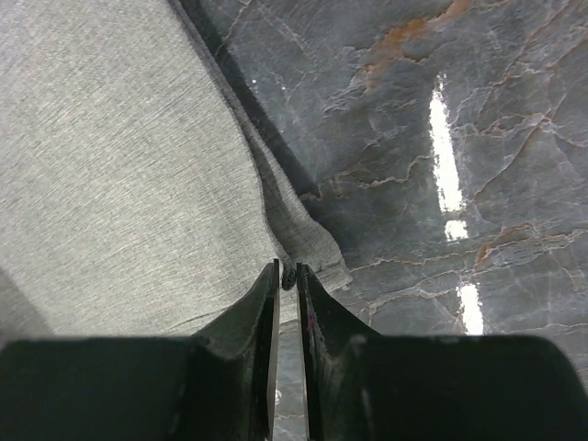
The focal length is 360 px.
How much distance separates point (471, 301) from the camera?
6.17 inches

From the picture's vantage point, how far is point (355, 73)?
0.400 ft

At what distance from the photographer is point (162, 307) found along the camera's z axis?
0.678 feet

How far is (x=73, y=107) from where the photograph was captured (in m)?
0.154

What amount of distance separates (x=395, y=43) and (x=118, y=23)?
10.0 centimetres

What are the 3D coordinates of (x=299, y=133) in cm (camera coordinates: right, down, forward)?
(0.3, -3.3, 13.7)

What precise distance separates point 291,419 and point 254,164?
178mm

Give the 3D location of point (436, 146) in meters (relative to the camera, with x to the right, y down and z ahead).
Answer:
(0.051, -0.027, 0.127)

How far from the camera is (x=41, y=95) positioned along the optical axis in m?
0.155

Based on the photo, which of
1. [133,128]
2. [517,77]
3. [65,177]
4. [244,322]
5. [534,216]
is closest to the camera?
[244,322]

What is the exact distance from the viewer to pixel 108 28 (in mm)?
133

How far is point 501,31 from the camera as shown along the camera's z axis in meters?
0.107

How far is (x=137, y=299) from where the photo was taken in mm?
208

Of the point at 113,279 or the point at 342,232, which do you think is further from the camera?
the point at 113,279

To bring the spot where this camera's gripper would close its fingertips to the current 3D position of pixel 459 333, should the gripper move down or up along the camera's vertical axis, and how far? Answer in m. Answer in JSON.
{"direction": "down", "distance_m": 0.033}

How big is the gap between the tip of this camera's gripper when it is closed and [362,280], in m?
0.038

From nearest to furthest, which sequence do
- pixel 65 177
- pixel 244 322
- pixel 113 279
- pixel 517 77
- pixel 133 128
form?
pixel 244 322
pixel 517 77
pixel 133 128
pixel 65 177
pixel 113 279

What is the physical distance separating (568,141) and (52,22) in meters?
0.191

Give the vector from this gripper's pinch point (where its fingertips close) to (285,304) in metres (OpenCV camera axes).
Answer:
(-0.002, 0.021, 0.032)

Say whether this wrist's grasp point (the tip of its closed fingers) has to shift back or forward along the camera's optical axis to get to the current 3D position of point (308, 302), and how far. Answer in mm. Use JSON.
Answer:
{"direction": "back", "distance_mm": 35}

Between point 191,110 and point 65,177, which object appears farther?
point 65,177

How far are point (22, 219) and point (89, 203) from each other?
5.1 centimetres

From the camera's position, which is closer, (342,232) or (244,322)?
(244,322)

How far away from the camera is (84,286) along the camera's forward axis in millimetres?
213

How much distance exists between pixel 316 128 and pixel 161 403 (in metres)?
0.112

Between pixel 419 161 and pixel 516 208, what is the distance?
0.040 m

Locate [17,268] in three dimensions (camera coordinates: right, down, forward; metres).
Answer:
(-0.170, 0.029, 0.220)
